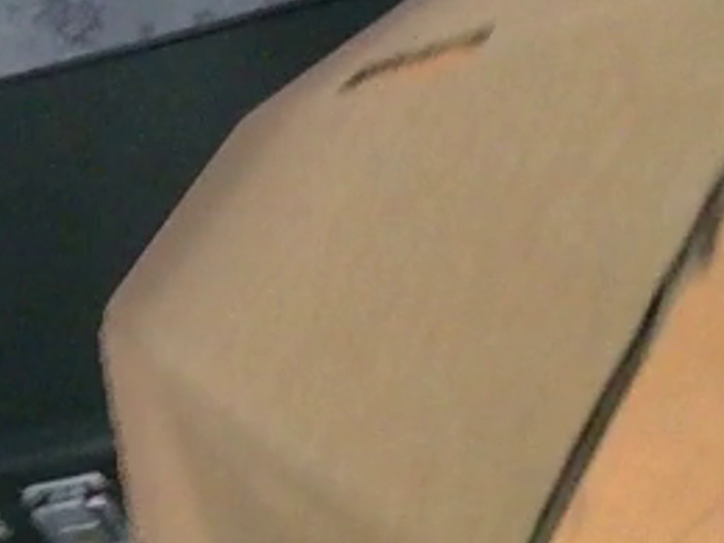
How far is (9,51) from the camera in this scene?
545 mm

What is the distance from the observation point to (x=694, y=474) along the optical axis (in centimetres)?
29.2

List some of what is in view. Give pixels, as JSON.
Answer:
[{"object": "paper box", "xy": [452, 316]}]

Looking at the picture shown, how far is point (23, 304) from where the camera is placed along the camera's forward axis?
14.15 inches

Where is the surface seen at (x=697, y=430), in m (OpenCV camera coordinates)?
(0.087, 0.041, 0.291)

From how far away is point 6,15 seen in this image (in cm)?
53.3

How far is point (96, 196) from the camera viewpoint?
390 mm

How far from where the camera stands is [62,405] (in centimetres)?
32.7

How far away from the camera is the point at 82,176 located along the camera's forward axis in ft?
1.308

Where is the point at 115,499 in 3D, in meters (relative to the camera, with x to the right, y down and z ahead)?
(-0.076, 0.070, 0.332)

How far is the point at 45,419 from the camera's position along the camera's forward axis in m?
0.325
